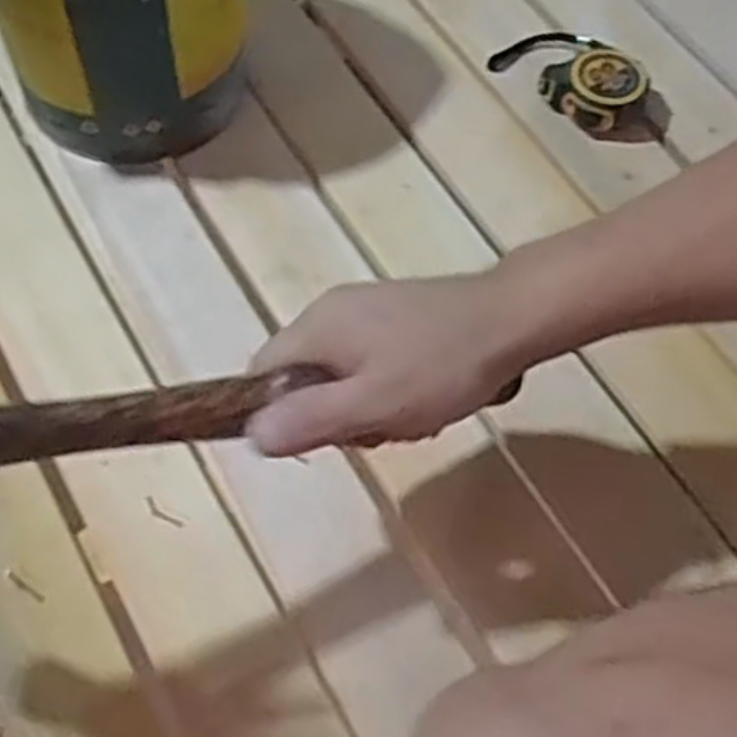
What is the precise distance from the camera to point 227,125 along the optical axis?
0.66 meters

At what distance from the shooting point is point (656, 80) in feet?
2.36

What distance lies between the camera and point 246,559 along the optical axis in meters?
0.56

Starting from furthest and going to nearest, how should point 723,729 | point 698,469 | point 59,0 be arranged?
point 698,469 → point 59,0 → point 723,729

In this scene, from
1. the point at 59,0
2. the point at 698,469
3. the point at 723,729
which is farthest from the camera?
the point at 698,469

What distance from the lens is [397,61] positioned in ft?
2.34

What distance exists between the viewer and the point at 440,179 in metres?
0.67

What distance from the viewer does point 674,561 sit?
0.57m

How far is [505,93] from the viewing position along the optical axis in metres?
0.71

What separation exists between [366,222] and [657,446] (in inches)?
9.20

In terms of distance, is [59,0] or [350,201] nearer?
[59,0]

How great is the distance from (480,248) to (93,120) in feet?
0.89

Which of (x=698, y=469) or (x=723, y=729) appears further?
(x=698, y=469)

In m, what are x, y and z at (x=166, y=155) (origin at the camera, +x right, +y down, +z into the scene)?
(-0.139, -0.147, 0.653)

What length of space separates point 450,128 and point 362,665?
0.37m

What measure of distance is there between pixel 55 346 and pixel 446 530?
0.26m

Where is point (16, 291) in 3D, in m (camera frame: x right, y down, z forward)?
(-0.225, -0.049, 0.608)

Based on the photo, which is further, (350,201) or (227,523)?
(350,201)

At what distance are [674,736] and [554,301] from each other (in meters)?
0.17

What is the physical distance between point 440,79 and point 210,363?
280mm

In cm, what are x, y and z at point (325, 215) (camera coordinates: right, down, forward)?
(-3.0, -10.5, 65.6)

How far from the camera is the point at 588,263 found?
41.3cm

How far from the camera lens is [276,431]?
42.1 cm
